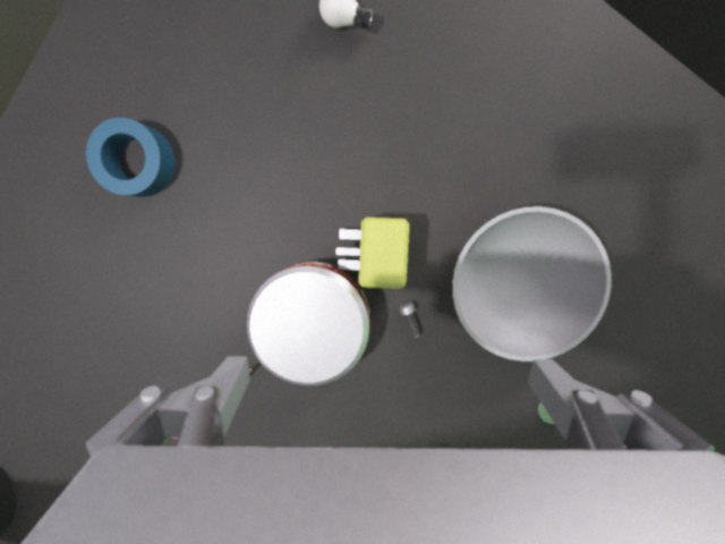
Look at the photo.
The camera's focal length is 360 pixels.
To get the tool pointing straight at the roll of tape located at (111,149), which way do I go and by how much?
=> Shift 7.5 inches left and 2.4 inches up.
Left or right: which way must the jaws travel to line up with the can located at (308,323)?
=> The answer is left.
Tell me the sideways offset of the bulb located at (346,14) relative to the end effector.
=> Around 0.8 inches left.
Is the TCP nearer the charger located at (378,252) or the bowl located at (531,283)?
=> The charger, it's closer.
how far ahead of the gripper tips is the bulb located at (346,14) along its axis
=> 7.2 inches from the fingertips.
